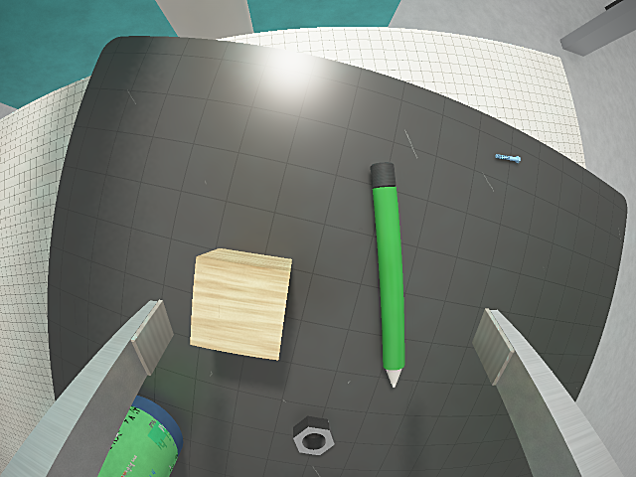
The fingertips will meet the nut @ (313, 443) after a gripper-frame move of 0.2 in to the left, 5.8 in down and 1.3 in forward.
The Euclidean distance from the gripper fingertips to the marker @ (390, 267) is 3.5 in.
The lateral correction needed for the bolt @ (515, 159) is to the right.
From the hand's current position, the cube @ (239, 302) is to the left.
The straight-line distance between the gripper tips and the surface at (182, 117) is 6.3 in.
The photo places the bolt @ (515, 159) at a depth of 7.4 in.
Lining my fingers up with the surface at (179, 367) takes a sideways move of 3.9 in to the left.
